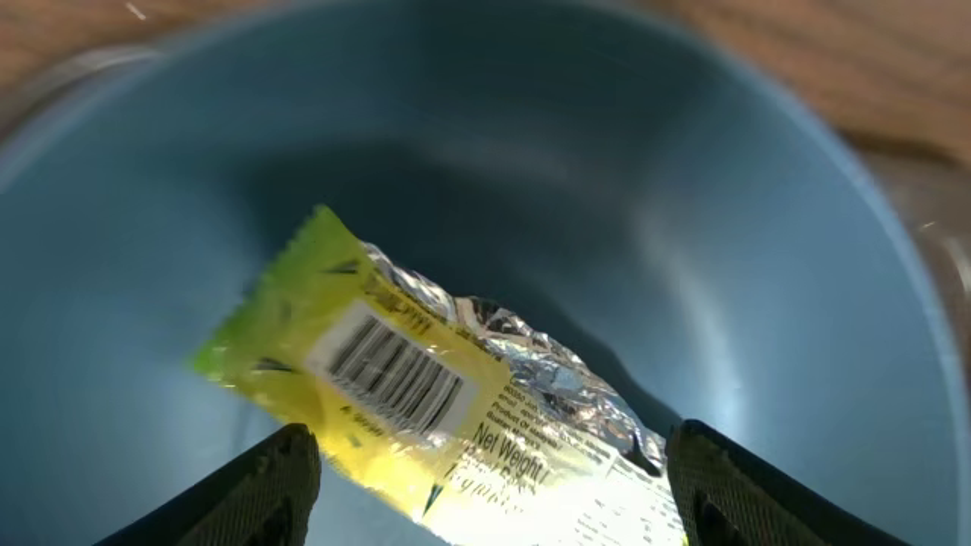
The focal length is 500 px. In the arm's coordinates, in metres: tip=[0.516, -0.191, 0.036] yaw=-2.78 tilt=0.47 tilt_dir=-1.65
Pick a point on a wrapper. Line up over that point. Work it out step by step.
Wrapper: pixel (457, 410)
Where the gripper would land: (477, 436)
Error right in the image ≈ -0.004 m
Error up in the image ≈ 0.006 m
Image right, in the arm's axes = (cos(yaw), sin(yaw)) = (cos(-2.78), sin(-2.78)) = (-0.935, -0.354)
Image up, in the arm's axes = (-sin(yaw), cos(yaw)) = (0.354, -0.935)
Move = error right × image right + error up × image up = -0.004 × (-0.935, -0.354) + 0.006 × (0.354, -0.935) = (0.006, -0.004) m
New position = tip + move = (0.516, -0.191) + (0.006, -0.004) = (0.522, -0.195) m
Distance to move = √(0.006² + (-0.004)²) = 0.007 m
Lined up before the move (within 0.02 m)? 0.007 < 0.02, so yes
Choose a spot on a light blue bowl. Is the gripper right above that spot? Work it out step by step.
Light blue bowl: pixel (534, 141)
Where the gripper would land: (477, 436)
Error right in the image ≈ 0.020 m
Error up in the image ≈ 0.067 m
Image right, in the arm's axes = (cos(yaw), sin(yaw)) = (cos(-2.78), sin(-2.78)) = (-0.935, -0.354)
Image up, in the arm's axes = (-sin(yaw), cos(yaw)) = (0.354, -0.935)
Move = error right × image right + error up × image up = 0.020 × (-0.935, -0.354) + 0.067 × (0.354, -0.935) = (0.005, -0.070) m
New position = tip + move = (0.516, -0.191) + (0.005, -0.070) = (0.521, -0.261) m
Distance to move = √(0.005² + (-0.070)²) = 0.070 m
Lined up (within 0.02 m)? 0.070 ≥ 0.02, so no
